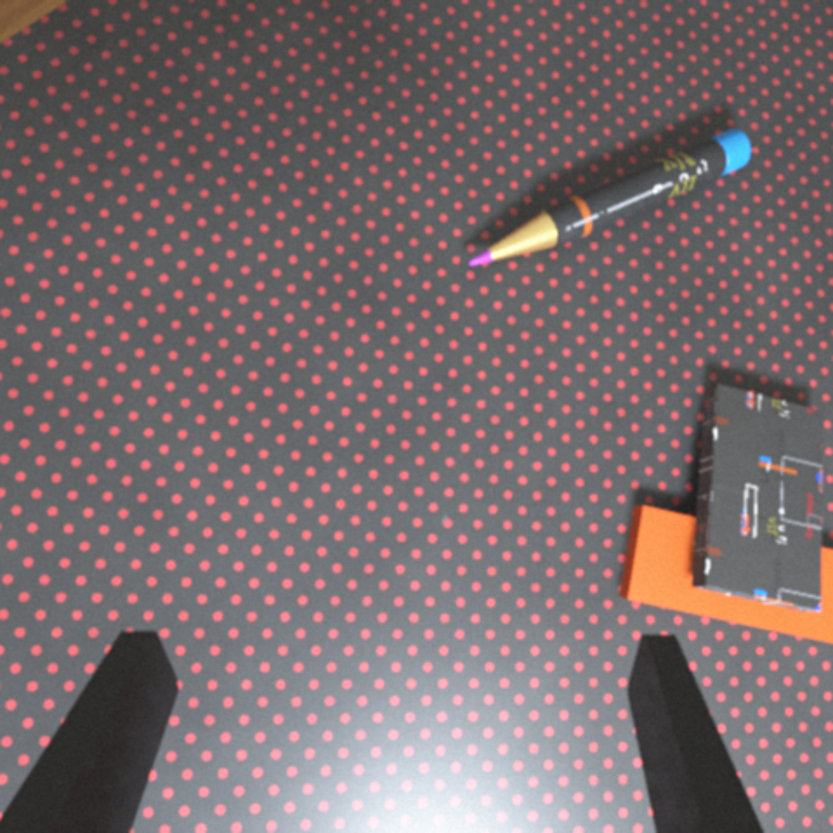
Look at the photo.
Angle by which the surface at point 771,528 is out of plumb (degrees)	81°
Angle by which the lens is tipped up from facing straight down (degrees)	10°
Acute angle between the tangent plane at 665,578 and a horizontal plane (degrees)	0°
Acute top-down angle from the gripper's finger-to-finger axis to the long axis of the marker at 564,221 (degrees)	27°
